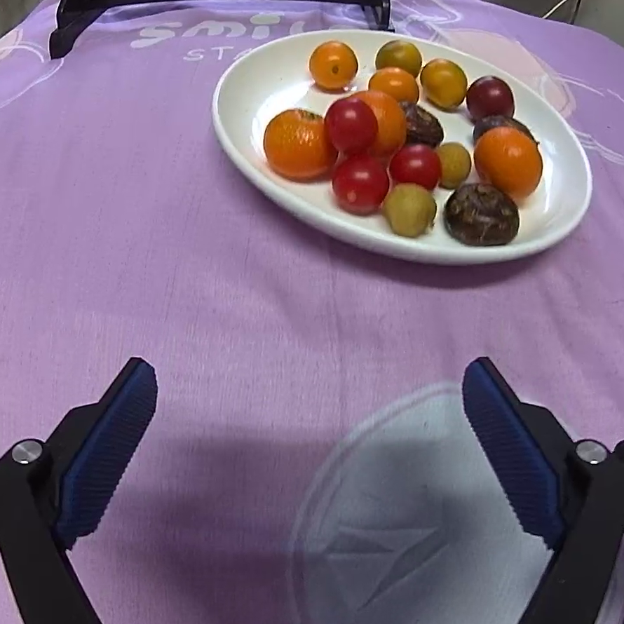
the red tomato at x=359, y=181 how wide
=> 3.0cm
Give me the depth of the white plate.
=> 30.4cm
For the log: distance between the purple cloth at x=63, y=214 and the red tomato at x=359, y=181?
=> 17.3cm
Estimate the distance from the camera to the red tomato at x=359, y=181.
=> 21.8cm
